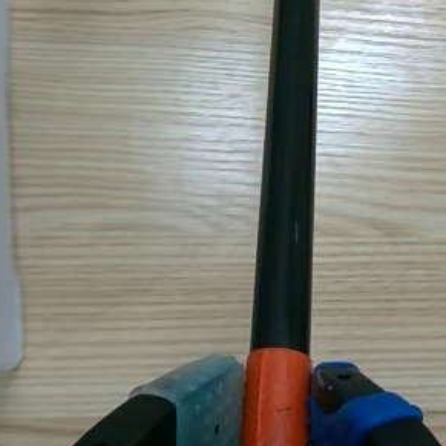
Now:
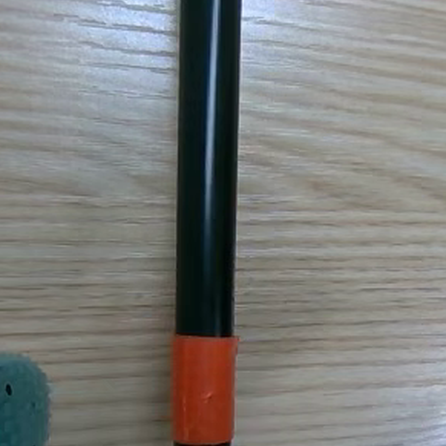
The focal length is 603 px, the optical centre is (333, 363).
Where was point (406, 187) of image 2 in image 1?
[358, 224]
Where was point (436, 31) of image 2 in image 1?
[371, 139]
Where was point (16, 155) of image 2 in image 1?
[151, 213]
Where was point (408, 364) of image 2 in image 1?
[364, 325]
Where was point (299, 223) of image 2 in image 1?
hidden
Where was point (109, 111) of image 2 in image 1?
[196, 190]
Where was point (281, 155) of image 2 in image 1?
hidden
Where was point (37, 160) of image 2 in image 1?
[161, 215]
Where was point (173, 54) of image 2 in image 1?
[229, 161]
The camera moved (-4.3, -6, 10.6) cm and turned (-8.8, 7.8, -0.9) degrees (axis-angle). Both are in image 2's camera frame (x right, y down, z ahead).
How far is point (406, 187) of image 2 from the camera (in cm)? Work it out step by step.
In image 1: (358, 224)
Lens distortion: small
With the camera's turn undone = (358, 224) rotated by (8.8, -7.8, 0.9) degrees = (278, 121)
Shift in x = 278 − 406 = -128 px
Pixels from centre = 278 − 333 = -55 px
Depth = (focal length × move right − pixels from centre × move ahead) ÷ shift = (603 × (-4.3) − (-55) × 10.6) ÷ (-128) = (-2592.9 − (-583)) ÷ (-128) = -2009.9 ÷ (-128) = 15.7 cm
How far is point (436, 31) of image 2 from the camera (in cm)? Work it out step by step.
In image 1: (371, 139)
Lens distortion: too large to triangulate
Depth ≈ 15.2 cm
